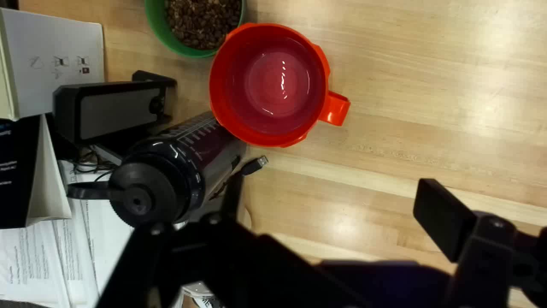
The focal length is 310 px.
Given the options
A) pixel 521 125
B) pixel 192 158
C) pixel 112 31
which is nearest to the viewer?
pixel 192 158

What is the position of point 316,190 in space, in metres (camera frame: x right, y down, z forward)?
(0.063, 0.052, 0.464)

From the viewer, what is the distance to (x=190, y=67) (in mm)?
443

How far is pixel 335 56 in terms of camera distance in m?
0.405

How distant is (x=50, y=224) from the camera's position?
550 millimetres

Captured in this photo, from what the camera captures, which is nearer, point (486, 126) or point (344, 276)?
point (344, 276)

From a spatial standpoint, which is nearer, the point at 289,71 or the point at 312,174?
the point at 289,71

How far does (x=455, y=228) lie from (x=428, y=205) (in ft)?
0.071

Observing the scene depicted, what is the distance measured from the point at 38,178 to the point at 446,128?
57.5 cm

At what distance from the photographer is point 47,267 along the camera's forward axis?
58.1 centimetres

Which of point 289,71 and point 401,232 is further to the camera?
point 401,232

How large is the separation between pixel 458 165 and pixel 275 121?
25.0 cm

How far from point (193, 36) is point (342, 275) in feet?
1.328

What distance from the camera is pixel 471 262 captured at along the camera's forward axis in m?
0.086

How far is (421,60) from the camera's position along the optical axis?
0.389m

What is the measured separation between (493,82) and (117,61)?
50.4 cm

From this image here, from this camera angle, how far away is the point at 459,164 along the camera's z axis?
1.366 feet

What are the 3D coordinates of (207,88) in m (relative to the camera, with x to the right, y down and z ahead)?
(-0.096, -0.094, 0.447)

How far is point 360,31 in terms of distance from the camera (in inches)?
15.43

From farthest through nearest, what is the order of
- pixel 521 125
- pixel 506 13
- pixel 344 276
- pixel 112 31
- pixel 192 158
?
pixel 112 31
pixel 521 125
pixel 506 13
pixel 192 158
pixel 344 276

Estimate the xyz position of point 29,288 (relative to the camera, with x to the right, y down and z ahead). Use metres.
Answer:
(-0.471, 0.257, 0.605)

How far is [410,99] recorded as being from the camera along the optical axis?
0.404 metres

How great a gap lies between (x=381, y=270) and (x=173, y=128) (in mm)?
294
